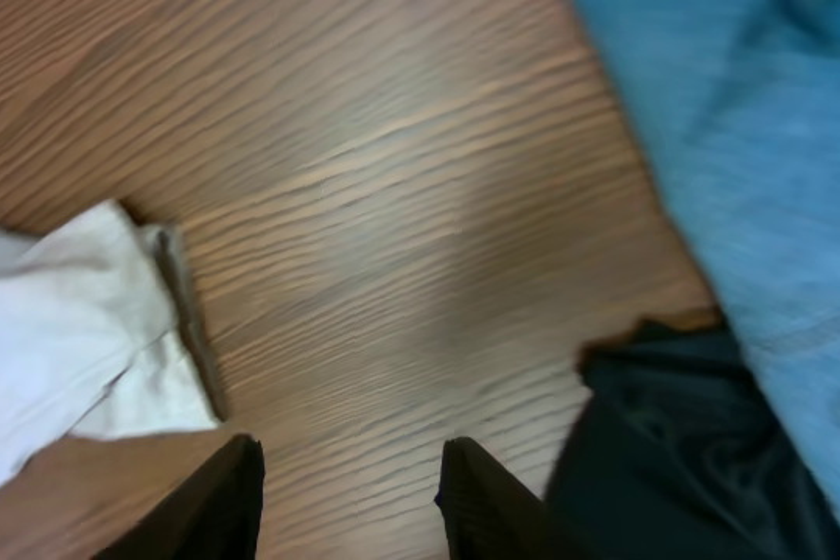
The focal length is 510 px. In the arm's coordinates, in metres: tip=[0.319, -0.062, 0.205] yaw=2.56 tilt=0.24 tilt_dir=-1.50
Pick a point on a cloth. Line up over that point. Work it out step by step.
Cloth: at (21, 352)
Where the gripper would land: (405, 252)
Error right in the image ~ -0.240 m
Error up in the image ~ -0.066 m
Image right, in the arm's axes = (cos(yaw), sin(yaw)) = (cos(2.56), sin(2.56)) = (-0.836, 0.549)
Image up, in the arm's axes = (-sin(yaw), cos(yaw)) = (-0.549, -0.836)
Move = error right * image right + error up * image up = -0.240 * (-0.836, 0.549) + (-0.066) * (-0.549, -0.836) = (0.237, -0.077) m
Goal = tip + move = (0.319, -0.062) + (0.237, -0.077) = (0.556, -0.139) m
Length of the move = sqrt(0.237**2 + (-0.077)**2) = 0.249 m
Lined up before the move (within 0.02 m)? 0.249 >= 0.02, so no
